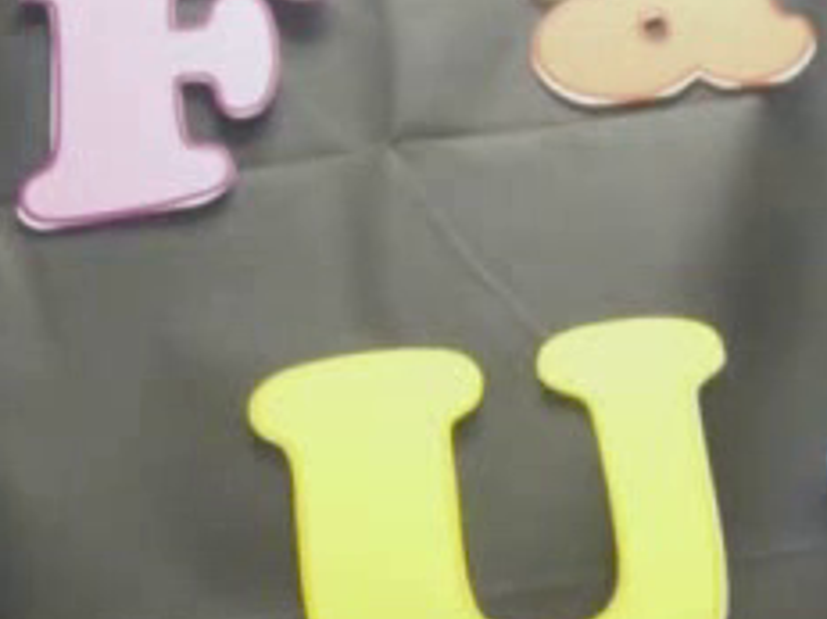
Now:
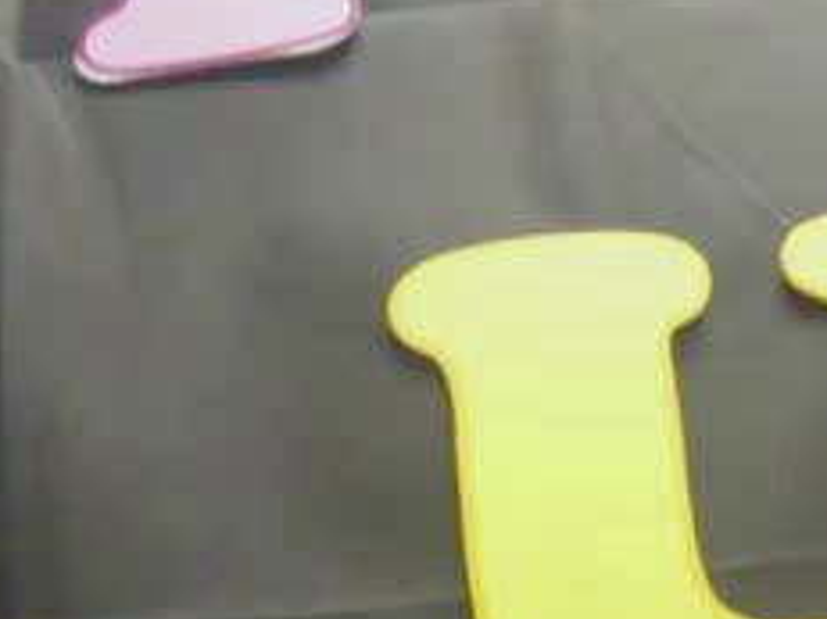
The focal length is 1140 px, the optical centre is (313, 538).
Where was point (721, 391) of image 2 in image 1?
[490, 465]
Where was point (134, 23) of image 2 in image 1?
[61, 180]
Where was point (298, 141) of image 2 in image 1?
[185, 274]
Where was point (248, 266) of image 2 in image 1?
[147, 374]
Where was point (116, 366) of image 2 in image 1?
[54, 452]
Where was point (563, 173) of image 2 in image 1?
[380, 298]
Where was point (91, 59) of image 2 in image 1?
[29, 209]
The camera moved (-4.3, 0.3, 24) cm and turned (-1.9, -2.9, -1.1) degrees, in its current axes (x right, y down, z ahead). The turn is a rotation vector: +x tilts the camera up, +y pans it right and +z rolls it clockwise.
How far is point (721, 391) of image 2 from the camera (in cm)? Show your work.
Same point in image 1: (490, 465)
Lens distortion: too large to triangulate
Estimated depth ~ 57.4 cm
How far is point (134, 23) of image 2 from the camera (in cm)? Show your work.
Same point in image 1: (61, 180)
Lens distortion: too large to triangulate
Estimated depth ~ 70.1 cm
